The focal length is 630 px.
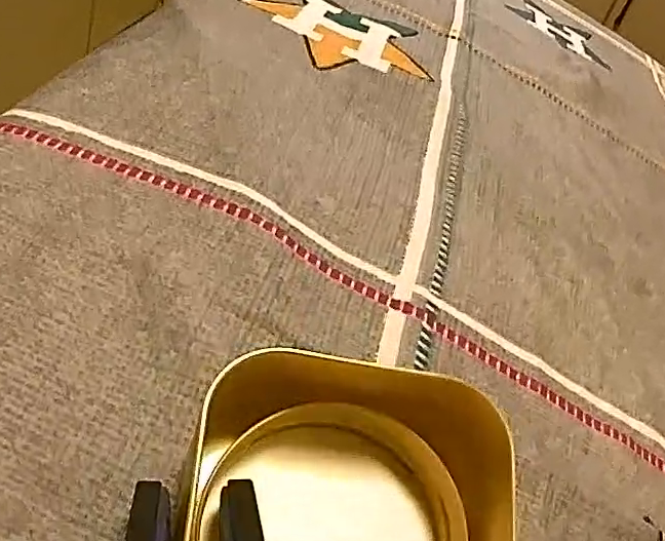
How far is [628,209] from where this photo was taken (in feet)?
1.017

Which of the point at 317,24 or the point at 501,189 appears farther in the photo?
the point at 317,24

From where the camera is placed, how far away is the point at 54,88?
204 mm

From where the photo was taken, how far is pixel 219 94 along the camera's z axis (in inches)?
9.22

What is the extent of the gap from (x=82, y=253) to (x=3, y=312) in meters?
0.029

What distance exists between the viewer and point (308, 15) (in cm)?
31.8

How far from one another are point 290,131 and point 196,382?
4.67 inches

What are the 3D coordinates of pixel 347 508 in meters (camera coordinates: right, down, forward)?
(0.004, 0.050, 0.127)

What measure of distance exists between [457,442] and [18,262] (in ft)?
0.389

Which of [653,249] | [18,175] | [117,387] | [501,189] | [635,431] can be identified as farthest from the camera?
[653,249]

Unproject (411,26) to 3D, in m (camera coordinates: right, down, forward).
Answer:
(0.052, -0.146, 0.359)

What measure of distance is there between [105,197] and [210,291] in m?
0.045

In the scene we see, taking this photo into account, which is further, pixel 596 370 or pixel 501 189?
pixel 501 189

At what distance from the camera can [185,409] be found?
0.141 meters

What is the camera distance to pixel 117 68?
22.4 centimetres

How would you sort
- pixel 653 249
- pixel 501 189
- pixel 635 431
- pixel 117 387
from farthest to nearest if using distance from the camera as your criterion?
1. pixel 653 249
2. pixel 501 189
3. pixel 635 431
4. pixel 117 387

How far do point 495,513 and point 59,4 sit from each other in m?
1.359

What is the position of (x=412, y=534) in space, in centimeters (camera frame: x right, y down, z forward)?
(1.9, 5.5, 12.5)

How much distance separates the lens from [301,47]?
0.940ft

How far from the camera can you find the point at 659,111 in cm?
46.7

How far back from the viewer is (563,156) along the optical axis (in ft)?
1.039

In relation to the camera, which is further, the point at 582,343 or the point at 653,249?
the point at 653,249

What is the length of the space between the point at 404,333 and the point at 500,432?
2.27 inches
